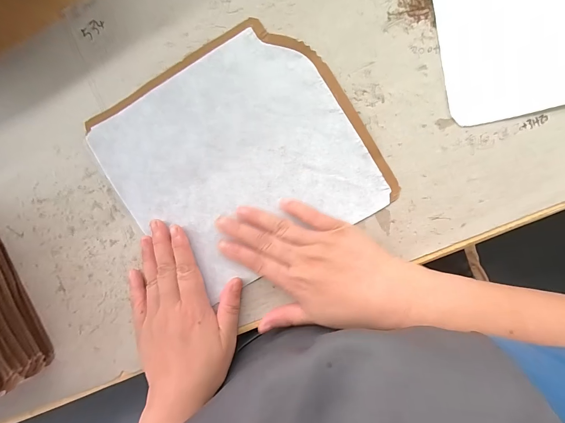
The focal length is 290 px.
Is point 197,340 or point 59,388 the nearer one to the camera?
point 197,340

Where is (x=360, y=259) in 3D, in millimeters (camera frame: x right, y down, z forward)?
(64, 39, 235)

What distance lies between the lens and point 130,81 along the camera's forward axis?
29.6 centimetres

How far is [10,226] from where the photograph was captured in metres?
0.317

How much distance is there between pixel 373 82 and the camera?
266mm

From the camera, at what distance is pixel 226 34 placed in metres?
0.278

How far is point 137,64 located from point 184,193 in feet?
0.464

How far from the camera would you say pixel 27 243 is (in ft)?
1.038

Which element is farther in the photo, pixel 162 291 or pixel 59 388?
pixel 59 388

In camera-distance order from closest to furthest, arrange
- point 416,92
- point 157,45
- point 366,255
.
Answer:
point 366,255 < point 416,92 < point 157,45

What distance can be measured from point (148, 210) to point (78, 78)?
155 mm

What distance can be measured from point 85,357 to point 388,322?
1.022ft

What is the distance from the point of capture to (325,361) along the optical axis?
174 mm

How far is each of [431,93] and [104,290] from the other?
1.235 feet

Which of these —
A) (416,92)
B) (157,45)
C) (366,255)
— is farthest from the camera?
(157,45)

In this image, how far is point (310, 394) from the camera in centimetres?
16.6

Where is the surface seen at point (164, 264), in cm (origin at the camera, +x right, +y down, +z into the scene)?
(-11.3, 5.0, 27.5)

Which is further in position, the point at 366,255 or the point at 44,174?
the point at 44,174

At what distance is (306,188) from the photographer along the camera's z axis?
0.273 meters

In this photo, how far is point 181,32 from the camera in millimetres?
285

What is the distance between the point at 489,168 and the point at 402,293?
0.462 ft

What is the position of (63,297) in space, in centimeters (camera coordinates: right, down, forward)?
(-23.3, 9.2, 30.7)

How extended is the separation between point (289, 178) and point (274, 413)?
185 mm
